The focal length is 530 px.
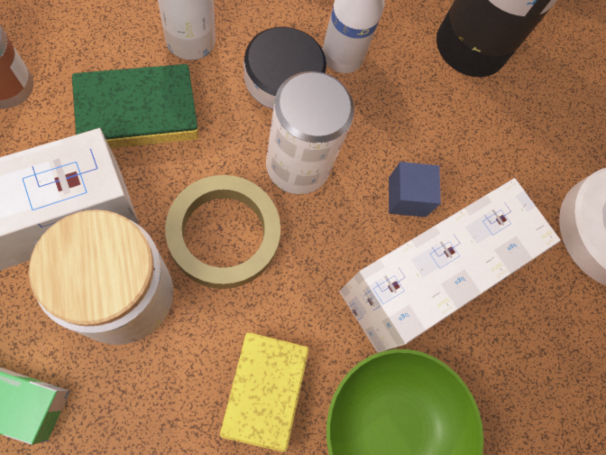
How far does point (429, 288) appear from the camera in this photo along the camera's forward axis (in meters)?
0.428

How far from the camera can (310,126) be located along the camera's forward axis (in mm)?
419

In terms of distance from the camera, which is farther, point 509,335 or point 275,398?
point 509,335

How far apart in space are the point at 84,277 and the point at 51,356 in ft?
0.444

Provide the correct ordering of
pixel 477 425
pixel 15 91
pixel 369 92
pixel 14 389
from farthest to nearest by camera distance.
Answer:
1. pixel 369 92
2. pixel 15 91
3. pixel 477 425
4. pixel 14 389

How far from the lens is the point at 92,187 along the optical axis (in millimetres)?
431

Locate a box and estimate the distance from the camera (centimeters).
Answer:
[447,266], 43.5 centimeters

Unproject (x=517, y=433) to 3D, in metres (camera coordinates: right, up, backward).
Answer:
(0.199, -0.191, -0.487)

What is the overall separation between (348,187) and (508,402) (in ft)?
0.843

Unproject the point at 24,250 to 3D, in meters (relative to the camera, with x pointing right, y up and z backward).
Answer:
(-0.239, -0.020, -0.454)

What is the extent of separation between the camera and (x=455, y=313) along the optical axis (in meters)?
0.515

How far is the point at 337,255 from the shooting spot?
518mm

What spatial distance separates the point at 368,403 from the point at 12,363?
31.1cm

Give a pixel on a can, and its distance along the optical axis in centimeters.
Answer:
(279, 60), 53.6 centimeters

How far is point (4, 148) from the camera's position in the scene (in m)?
0.508

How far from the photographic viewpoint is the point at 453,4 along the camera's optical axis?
1.871 feet

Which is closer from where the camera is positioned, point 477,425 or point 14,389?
point 14,389

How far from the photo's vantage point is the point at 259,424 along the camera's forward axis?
430 millimetres

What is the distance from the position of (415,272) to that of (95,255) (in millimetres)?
246
